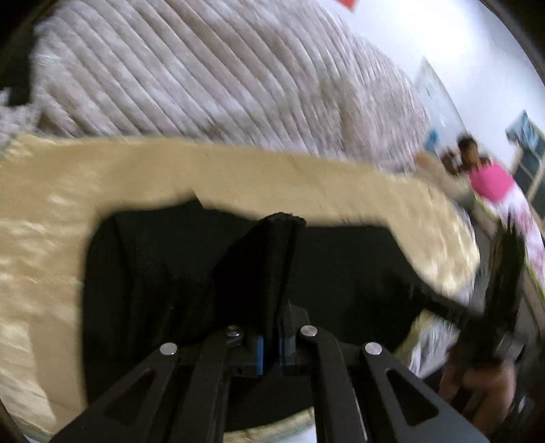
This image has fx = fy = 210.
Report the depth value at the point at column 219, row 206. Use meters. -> It's 0.261 m away.
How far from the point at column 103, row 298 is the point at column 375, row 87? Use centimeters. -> approx 79.6 cm
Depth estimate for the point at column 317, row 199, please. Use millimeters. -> Roughly 352 mm.
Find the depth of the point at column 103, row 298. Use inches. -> The camera is 5.0 in from the point at column 103, row 298.
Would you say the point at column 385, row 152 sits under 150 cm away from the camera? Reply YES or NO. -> YES
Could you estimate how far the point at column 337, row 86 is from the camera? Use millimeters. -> 430 mm, roughly.
